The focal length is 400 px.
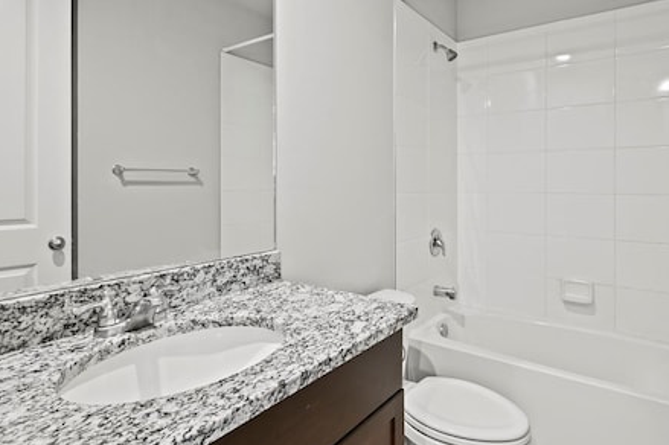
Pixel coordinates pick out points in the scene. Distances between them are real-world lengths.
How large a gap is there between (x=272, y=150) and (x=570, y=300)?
6.20 feet

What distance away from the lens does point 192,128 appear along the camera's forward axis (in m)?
1.19

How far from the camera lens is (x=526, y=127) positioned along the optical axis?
2.30 metres

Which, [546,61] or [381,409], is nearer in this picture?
[381,409]

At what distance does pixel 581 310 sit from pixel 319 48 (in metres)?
1.97

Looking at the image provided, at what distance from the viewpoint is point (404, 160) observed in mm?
2089

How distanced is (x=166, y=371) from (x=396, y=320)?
0.52 m

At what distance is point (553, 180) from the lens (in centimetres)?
222

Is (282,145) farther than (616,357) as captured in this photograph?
No

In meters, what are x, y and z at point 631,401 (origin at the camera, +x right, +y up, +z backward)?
(1.15, -0.69, -1.48)

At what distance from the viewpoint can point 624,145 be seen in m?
1.99

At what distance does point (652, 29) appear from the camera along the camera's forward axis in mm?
1864

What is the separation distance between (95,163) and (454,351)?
1.63 metres

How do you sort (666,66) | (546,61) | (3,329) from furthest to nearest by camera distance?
(546,61) → (666,66) → (3,329)

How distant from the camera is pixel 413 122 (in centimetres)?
215

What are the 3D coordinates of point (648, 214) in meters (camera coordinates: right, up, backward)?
(1.65, 0.04, -1.94)

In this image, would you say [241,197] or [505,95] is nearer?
[241,197]

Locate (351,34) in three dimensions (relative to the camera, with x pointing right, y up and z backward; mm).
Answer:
(79, 810, -1696)

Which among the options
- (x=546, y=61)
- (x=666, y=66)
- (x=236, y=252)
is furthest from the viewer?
(x=546, y=61)

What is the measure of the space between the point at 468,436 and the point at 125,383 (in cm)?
104

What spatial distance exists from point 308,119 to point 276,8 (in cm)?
39

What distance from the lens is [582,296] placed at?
7.08ft

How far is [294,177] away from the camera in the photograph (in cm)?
147
